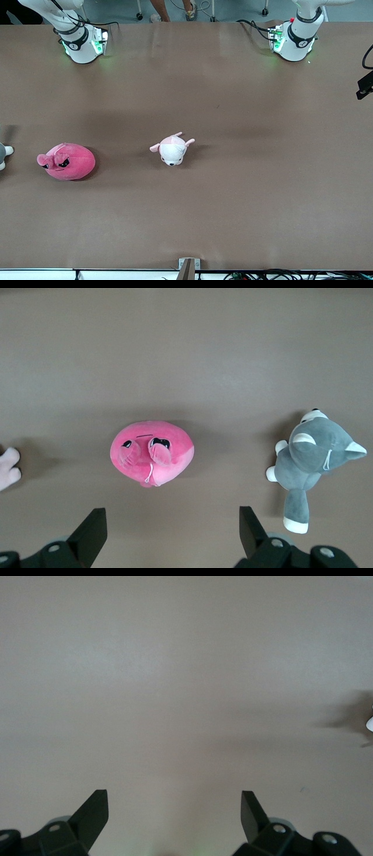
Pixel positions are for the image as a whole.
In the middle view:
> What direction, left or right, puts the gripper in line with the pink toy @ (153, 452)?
left
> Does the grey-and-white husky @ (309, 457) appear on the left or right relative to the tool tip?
right
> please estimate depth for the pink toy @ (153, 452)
0.410 m
